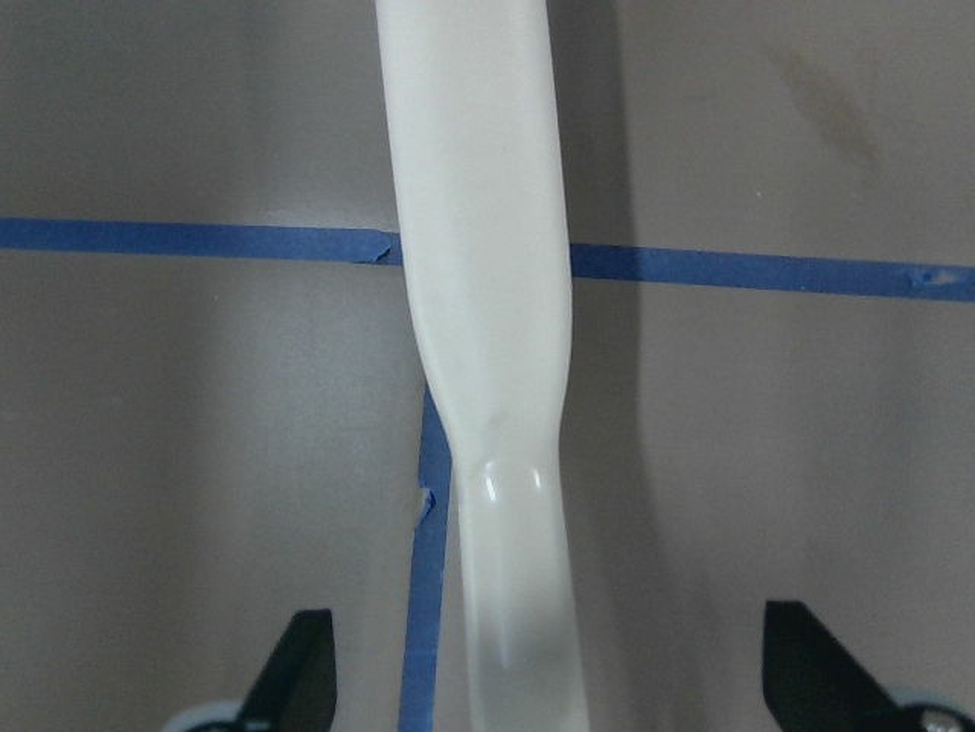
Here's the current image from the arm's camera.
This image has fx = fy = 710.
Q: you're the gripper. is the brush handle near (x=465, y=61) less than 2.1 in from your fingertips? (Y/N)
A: N.
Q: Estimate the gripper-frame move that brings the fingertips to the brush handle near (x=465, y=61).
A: Left by 0.7 in, up by 4.9 in, forward by 0.5 in.
